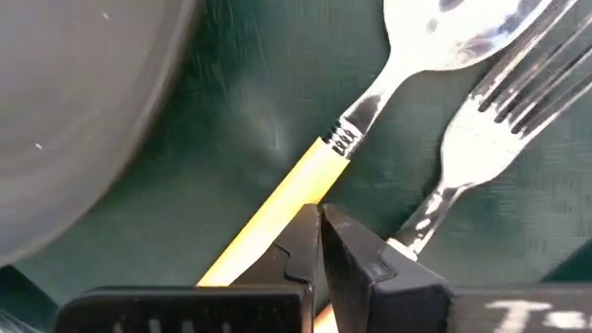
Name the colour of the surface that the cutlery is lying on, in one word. Green
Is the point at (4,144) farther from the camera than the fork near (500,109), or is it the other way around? the point at (4,144)
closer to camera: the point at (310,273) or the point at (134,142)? the point at (310,273)
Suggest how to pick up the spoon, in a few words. Grip it across its handle.
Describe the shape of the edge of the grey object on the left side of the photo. Its edge is smoothly curved, like part of a circle.
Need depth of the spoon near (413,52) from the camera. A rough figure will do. 103 mm
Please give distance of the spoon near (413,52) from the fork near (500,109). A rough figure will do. 34 mm
